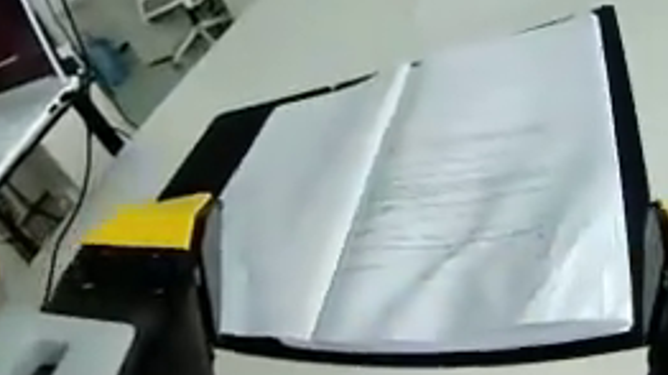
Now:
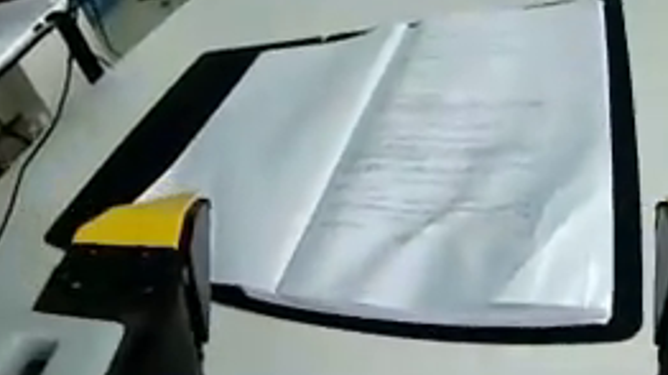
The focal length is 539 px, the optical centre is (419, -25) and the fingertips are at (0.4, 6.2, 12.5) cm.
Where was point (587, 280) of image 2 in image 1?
[604, 292]
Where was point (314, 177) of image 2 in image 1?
[336, 224]
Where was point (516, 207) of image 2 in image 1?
[532, 231]
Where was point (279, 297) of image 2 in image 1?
[314, 343]
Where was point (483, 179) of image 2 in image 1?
[498, 207]
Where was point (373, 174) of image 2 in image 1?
[392, 215]
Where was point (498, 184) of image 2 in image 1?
[513, 210]
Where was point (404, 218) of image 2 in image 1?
[425, 254]
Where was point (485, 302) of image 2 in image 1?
[509, 325]
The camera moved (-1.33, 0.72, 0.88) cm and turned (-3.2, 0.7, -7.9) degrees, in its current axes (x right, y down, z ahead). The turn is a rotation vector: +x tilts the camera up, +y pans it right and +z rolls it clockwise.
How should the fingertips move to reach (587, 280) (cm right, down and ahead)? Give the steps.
Same point in image 1: (604, 292)
Lens distortion: large, but it has little effect on this depth
With the camera's turn undone = (604, 292) rotated by (3.2, -0.7, 7.9) degrees = (549, 273)
Disparity in x = 549 - 587 = -38 px
Pixels from centre = 549 - 419 = 130 px
Depth = (focal length × move right - pixels from centre × move ahead) / disparity = (539 × (-1.33) - 130 × 0.88) / (-38) = (-716.87 - 114.4) / (-38) = -831.27 / (-38) = 21.9 cm
Right of the camera ≈ 8.0 cm
Down from the camera ≈ 14.6 cm
From the fingertips = (right, down, depth) - fingertips = (8.0, 14.6, 21.9) - (0.4, 6.2, 12.5) = (7.6, 8.4, 9.4) cm
If I closed now, would that point be between the fingertips? no
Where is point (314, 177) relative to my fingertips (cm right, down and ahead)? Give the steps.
Same point in image 1: (336, 224)
Lens distortion: too large to triangulate
Depth ≈ 35.3 cm
Right of the camera ≈ -7.3 cm
Down from the camera ≈ 14.1 cm
From the fingertips = (right, down, depth) - fingertips = (-7.3, 14.1, 35.3) - (0.4, 6.2, 12.5) = (-7.7, 7.9, 22.8) cm
If I closed now, would that point be between the fingertips? no
